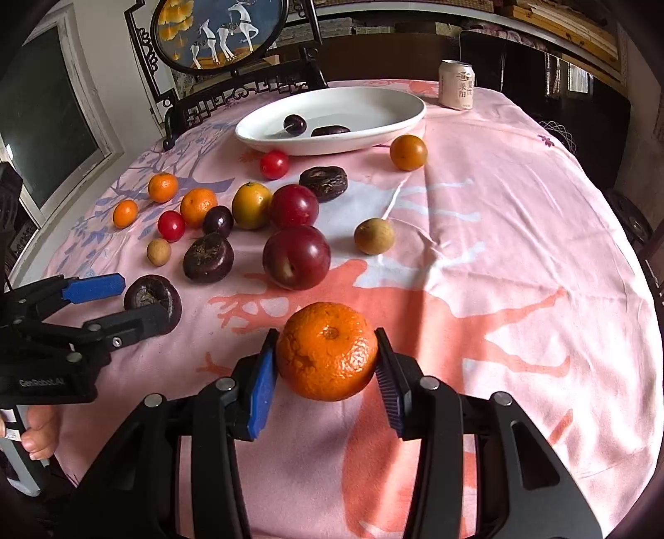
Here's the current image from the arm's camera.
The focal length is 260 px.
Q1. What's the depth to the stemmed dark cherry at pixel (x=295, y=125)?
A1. 28.8 cm.

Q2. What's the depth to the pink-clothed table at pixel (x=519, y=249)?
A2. 14.8 cm.

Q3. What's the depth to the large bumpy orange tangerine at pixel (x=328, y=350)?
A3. 9.3 cm.

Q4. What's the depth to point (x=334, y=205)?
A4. 20.8 cm.

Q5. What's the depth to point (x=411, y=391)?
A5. 7.2 cm.

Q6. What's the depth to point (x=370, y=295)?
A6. 15.1 cm.

